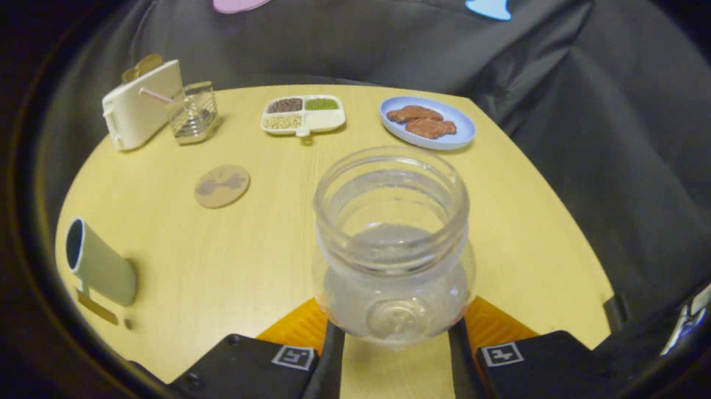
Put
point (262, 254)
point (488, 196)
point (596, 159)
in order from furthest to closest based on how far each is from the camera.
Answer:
point (596, 159), point (488, 196), point (262, 254)

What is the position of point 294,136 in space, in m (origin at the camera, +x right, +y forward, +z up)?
(-0.103, 0.377, 0.116)

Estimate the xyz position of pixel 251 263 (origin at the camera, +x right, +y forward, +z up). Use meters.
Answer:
(-0.111, 0.228, -0.075)

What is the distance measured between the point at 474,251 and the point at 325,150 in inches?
10.40

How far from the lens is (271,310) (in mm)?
196

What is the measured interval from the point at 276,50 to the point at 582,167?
109.7cm

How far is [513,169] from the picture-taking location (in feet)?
1.190

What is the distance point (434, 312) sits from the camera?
0.292 feet

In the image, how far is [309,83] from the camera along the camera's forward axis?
0.697m

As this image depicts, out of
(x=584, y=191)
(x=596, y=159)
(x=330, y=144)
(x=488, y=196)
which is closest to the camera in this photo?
(x=488, y=196)

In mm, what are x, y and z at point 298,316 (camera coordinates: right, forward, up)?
(-33, 111, -70)

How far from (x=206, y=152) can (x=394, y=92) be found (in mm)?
461

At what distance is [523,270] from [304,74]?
805mm

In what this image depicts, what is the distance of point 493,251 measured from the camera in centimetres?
24.9

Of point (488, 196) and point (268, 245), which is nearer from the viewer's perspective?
point (268, 245)

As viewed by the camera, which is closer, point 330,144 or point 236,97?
point 330,144

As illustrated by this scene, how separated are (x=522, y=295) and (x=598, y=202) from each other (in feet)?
2.121

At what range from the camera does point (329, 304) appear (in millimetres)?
99

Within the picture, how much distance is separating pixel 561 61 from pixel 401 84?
60.6 centimetres

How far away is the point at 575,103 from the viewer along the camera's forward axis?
488 mm

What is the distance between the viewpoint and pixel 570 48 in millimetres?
397

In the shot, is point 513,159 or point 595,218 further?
point 595,218

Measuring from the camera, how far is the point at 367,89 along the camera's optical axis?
0.558 m
